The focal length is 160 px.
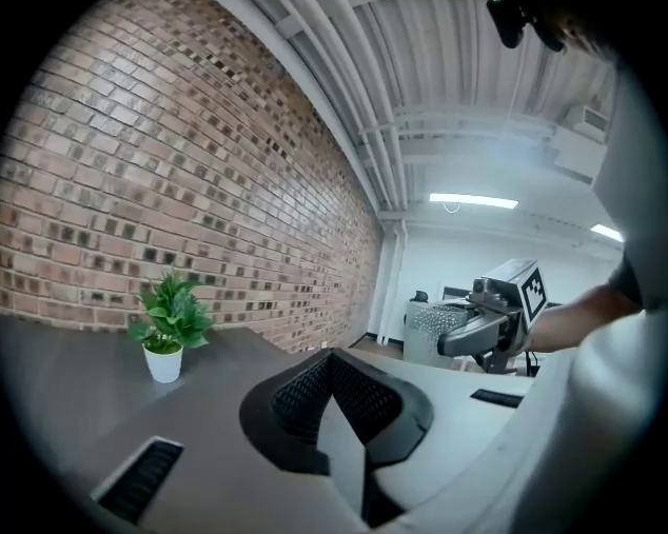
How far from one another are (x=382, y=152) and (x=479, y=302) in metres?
1.800

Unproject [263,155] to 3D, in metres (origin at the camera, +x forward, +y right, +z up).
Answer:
(0.703, -0.372, 0.595)

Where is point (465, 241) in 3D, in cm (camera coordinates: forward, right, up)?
(262.8, 260.9, 50.0)

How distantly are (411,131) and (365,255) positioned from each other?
5.637 feet

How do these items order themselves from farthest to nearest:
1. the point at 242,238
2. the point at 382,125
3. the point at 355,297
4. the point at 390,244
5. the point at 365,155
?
the point at 390,244 > the point at 355,297 > the point at 365,155 > the point at 382,125 > the point at 242,238

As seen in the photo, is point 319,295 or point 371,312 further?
point 371,312

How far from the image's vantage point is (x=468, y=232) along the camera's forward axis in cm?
261.3

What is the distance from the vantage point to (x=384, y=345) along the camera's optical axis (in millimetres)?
2841

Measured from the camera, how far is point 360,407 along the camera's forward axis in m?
0.071

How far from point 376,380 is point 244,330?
2.826ft

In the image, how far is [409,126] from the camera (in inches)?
53.28

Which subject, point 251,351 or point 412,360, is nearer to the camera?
point 412,360

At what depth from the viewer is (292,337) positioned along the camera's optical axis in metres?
1.142

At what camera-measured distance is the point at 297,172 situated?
3.088ft

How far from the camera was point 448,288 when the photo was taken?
2.674 meters

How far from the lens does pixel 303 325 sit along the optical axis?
4.125ft

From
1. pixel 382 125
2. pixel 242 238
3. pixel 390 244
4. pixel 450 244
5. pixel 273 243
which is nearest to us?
pixel 242 238

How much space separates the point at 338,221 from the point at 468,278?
2.821 m

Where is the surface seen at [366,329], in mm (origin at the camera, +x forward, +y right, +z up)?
(3227, 682, -1326)

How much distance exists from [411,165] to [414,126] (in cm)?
71.7

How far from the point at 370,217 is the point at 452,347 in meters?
2.475

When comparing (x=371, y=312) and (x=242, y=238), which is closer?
(x=242, y=238)

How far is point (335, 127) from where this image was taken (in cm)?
119.0
